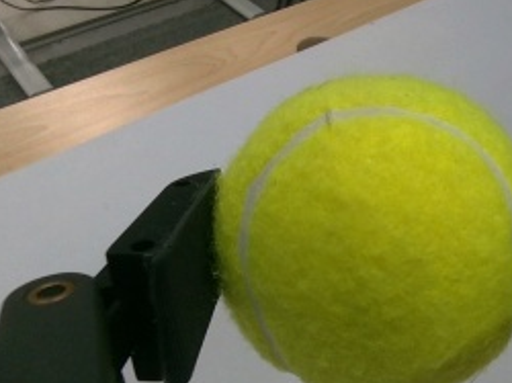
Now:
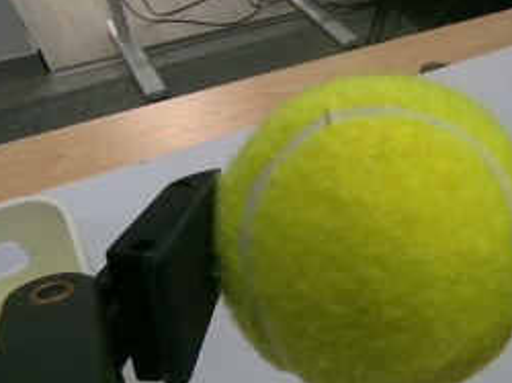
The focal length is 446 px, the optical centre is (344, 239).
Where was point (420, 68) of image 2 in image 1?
[298, 47]
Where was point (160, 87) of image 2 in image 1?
[46, 86]
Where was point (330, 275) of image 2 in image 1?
moved
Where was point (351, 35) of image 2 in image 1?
[257, 9]
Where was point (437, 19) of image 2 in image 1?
out of view
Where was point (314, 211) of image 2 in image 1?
moved
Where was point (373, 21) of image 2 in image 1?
out of view
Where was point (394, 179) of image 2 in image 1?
moved
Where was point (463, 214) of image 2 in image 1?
moved
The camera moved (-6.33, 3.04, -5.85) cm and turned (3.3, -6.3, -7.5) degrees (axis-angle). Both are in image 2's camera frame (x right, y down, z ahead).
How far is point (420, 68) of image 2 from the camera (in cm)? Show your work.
Match in image 1: (298, 47)
Lens distortion: small
Corrected for the turn = (298, 47) rotated by (-3.3, 6.3, 7.5) degrees = (371, 76)
Shift in x = 371 - 420 = -49 px
Pixels from centre = 371 - 344 = 27 px
Depth = (focal length * move right - pixels from centre * move ahead) / shift = (446 * (-6.33) - 27 * (-5.85)) / (-49) = (-2823.18 - (-157.95)) / (-49) = -2665.23 / (-49) = 54.4 cm
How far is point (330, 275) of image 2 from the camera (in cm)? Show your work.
Match in image 1: it moved, so can't triangulate
Depth by eye ≈ 7.9 cm
